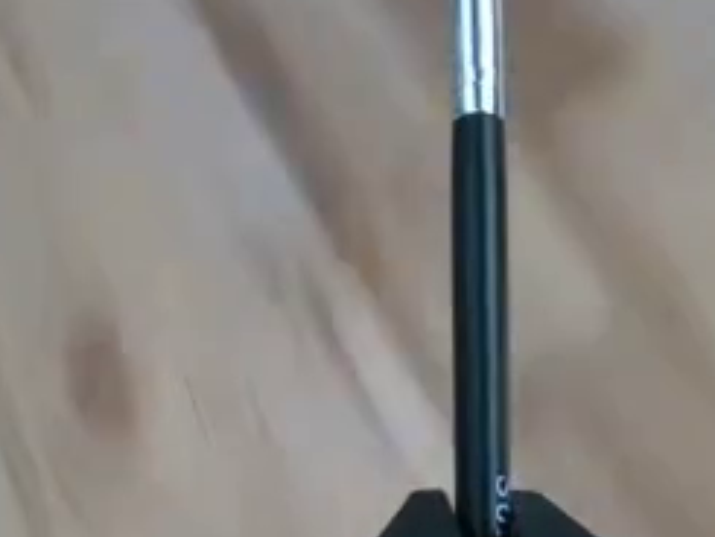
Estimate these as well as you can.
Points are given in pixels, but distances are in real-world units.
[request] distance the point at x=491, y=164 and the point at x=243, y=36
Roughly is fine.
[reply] 19cm
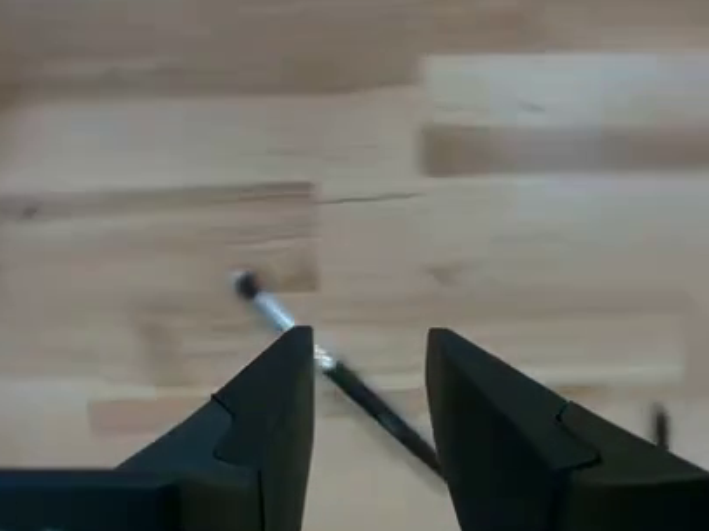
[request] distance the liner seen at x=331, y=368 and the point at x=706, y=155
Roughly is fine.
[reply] 17cm
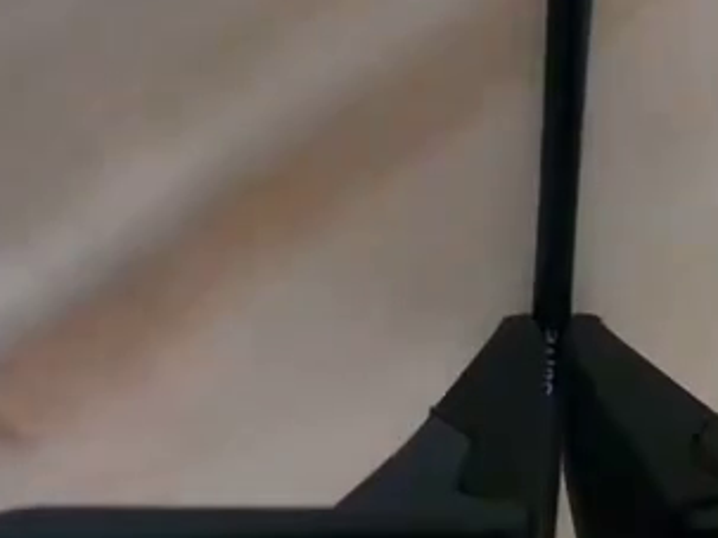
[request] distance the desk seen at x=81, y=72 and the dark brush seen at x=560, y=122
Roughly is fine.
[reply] 4cm
